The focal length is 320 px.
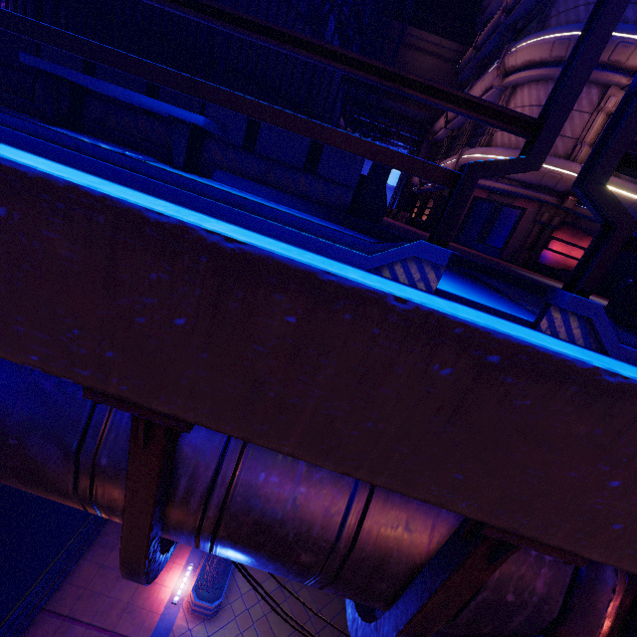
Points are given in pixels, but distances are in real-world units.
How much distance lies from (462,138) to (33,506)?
29.1 meters

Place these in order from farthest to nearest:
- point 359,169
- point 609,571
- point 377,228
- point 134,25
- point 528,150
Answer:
point 134,25, point 359,169, point 377,228, point 609,571, point 528,150

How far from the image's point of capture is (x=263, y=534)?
1722mm

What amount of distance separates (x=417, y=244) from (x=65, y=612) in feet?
47.0

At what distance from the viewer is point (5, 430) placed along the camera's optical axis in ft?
5.43

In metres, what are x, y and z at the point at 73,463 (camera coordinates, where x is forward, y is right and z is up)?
(1.69, -1.30, -0.77)

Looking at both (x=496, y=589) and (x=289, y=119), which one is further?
(x=496, y=589)

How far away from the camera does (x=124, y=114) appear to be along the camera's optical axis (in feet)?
15.8

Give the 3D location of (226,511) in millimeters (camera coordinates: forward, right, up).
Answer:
(1688, -488, -1021)

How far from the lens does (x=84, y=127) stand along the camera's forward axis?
4316mm

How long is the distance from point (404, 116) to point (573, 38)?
21.2 metres

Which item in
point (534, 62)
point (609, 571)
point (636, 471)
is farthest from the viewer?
point (534, 62)

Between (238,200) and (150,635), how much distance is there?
1371 cm

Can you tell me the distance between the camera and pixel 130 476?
4.64 ft

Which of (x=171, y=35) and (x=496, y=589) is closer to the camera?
(x=496, y=589)

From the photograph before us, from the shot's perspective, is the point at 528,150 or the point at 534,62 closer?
the point at 528,150

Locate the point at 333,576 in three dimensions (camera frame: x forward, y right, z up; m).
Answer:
(1.78, 0.09, -1.44)

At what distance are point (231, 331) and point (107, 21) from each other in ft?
24.3

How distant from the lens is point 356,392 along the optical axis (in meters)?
0.99

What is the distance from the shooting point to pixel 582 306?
39.2 inches

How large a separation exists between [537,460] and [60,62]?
23.7 feet

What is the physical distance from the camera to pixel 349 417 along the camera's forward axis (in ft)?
3.37

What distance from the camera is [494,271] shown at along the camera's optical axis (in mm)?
4410
